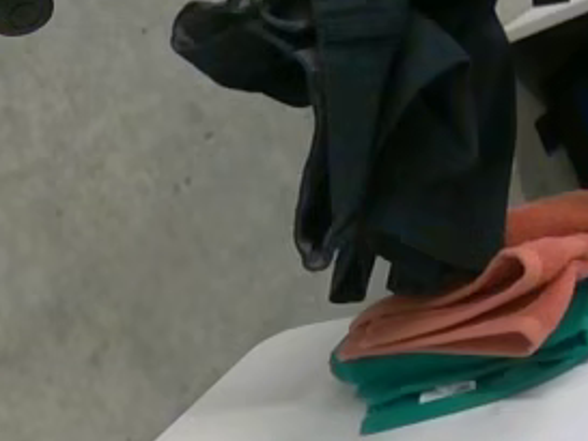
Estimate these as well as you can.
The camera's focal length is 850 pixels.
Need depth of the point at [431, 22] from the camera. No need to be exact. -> Roughly 0.55 metres.
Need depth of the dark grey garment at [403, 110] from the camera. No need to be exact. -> Roughly 0.54 metres.
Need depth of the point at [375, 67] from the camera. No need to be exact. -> Roughly 0.52 metres.
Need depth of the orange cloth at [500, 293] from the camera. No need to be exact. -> Roughly 0.60 metres.
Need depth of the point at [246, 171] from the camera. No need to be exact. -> Roughly 1.07 metres.
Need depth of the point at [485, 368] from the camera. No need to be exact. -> Roughly 0.63 metres.
